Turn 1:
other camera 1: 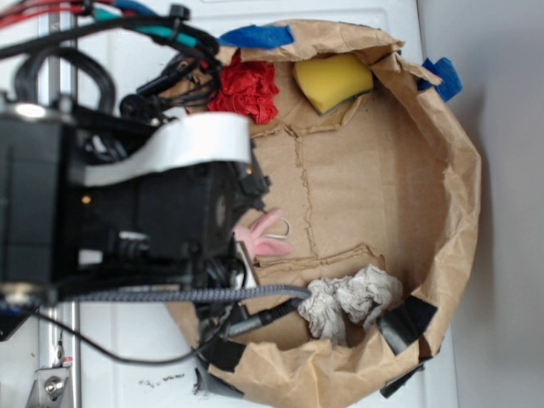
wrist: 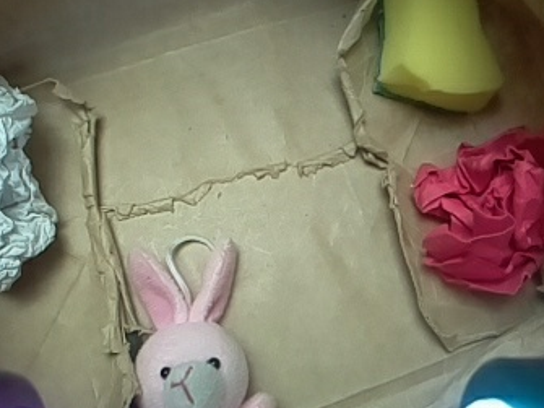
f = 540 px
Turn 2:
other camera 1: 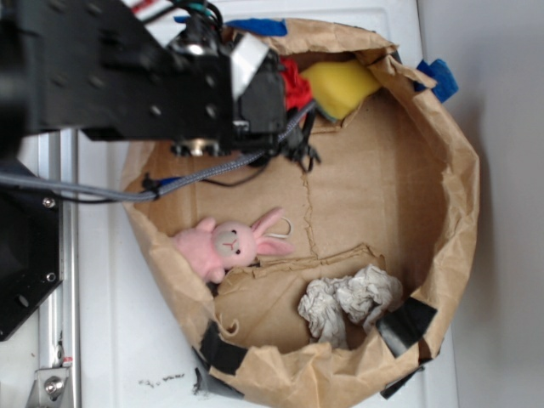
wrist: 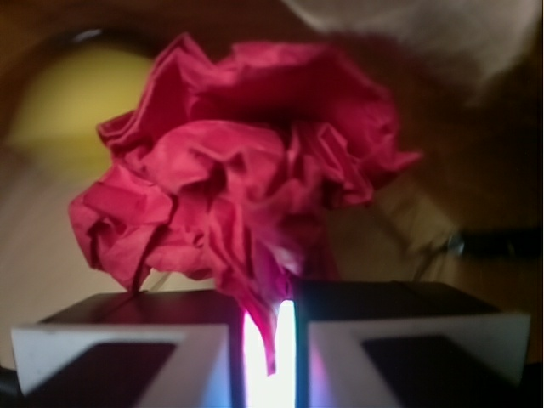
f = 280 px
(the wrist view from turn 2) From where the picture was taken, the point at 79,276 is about 11.5 centimeters away.
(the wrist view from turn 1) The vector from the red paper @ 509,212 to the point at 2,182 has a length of 16.6 centimeters.
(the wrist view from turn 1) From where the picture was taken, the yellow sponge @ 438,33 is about 19.7 centimeters away.
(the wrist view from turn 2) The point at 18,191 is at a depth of 11.8 centimeters.
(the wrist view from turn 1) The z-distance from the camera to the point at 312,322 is 19.9 centimeters.
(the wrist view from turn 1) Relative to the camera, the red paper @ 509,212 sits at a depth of 17.9 centimeters.
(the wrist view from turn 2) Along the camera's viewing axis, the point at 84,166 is 12.5 centimeters out.
